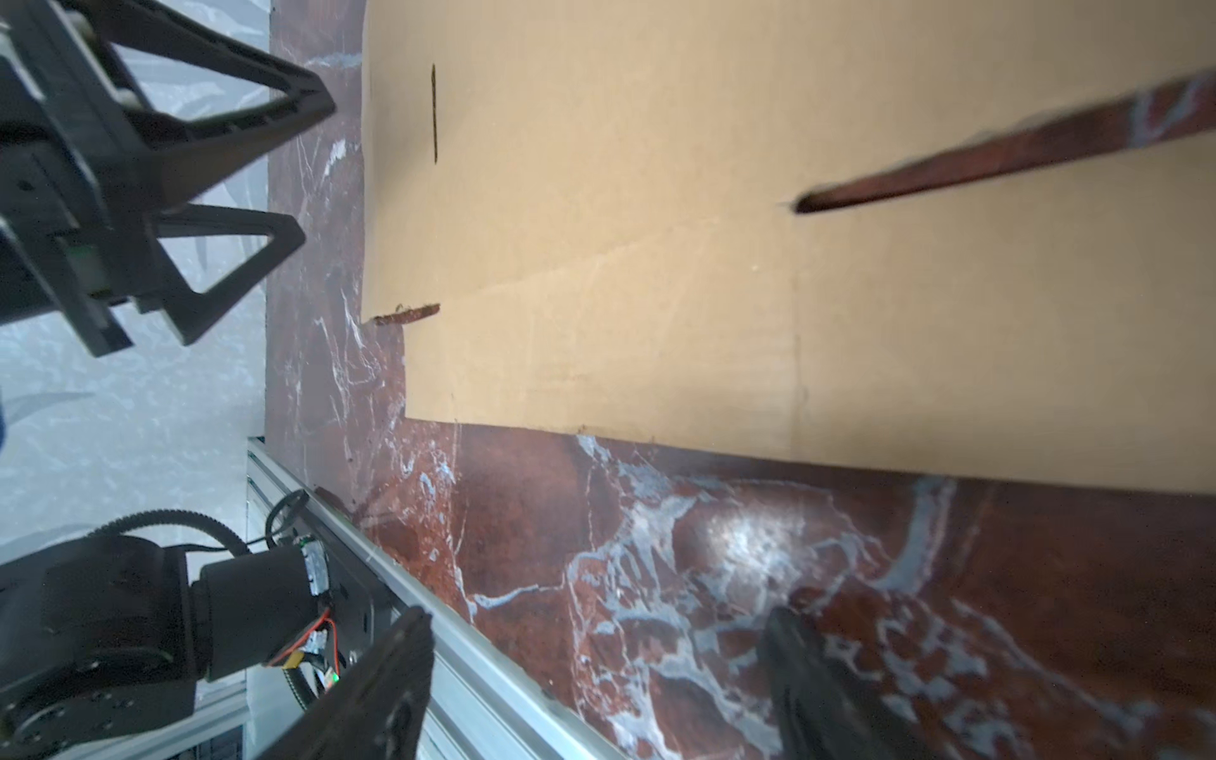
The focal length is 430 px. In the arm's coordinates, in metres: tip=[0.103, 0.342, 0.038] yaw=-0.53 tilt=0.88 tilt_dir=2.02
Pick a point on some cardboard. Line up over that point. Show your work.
Cardboard: at (981, 328)
Spot straight below the gripper: (669, 583)
Gap right in the image ≈ 0.061 m
Gap up in the image ≈ 0.060 m
Image right, in the arm's axes = (cos(yaw), sin(yaw)) = (cos(-0.53), sin(-0.53)) = (0.863, -0.506)
Image up, in the arm's axes = (-sin(yaw), cos(yaw)) = (0.506, 0.863)
Move = gap right × image right + gap up × image up = 0.061 × (0.863, -0.506) + 0.060 × (0.506, 0.863) = (0.083, 0.021) m
Target = tip + move = (0.103, 0.342) + (0.083, 0.021) = (0.186, 0.363) m
Length of the move = √(0.083² + 0.021²) = 0.086 m
Lined up before moving (within 0.02 m)? 0.086 ≥ 0.02, so no
